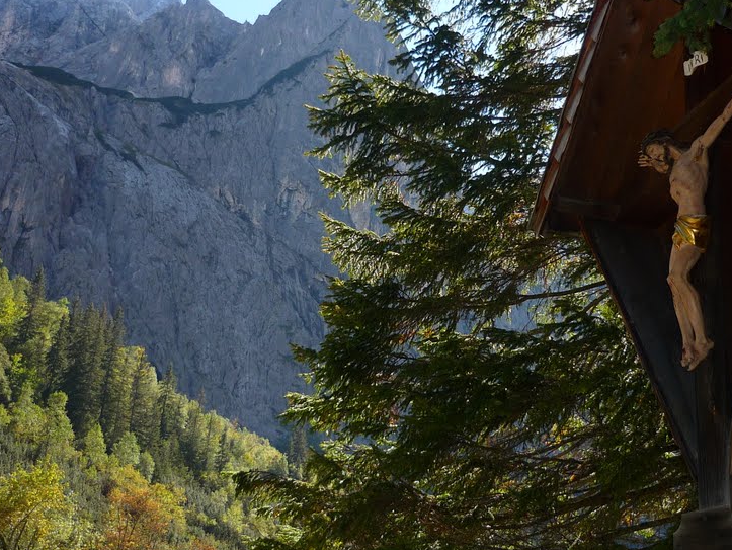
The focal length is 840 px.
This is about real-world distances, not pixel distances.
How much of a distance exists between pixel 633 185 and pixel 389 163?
3.24m

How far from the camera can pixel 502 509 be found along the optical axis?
5.70 metres

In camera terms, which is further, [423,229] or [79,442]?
[79,442]

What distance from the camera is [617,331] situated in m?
5.11

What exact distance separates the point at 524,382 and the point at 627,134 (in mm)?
1755

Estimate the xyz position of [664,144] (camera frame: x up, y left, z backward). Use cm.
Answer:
(52, -120, -331)

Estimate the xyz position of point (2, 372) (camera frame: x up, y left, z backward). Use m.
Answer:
(-7.02, 26.20, -62.63)

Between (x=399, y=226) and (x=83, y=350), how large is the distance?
67.1 metres

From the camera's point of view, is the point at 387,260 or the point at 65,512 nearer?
the point at 387,260

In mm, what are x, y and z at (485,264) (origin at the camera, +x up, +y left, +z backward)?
(78, -911, -6371)

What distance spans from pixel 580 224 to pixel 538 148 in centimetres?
222

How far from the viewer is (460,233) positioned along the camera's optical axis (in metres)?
6.18

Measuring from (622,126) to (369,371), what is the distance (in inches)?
102

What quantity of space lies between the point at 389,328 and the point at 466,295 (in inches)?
25.4

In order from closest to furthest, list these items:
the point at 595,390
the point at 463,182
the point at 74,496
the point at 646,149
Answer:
the point at 646,149, the point at 595,390, the point at 463,182, the point at 74,496

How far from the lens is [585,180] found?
13.3ft

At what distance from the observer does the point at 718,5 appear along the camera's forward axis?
2.99 meters

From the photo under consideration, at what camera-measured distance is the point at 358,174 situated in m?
6.85

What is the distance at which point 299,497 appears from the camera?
580cm

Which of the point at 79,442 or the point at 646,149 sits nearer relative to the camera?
the point at 646,149

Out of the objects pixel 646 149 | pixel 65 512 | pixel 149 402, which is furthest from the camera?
pixel 149 402

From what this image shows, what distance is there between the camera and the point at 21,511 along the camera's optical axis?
2579 centimetres

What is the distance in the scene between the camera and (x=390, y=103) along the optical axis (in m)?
6.56
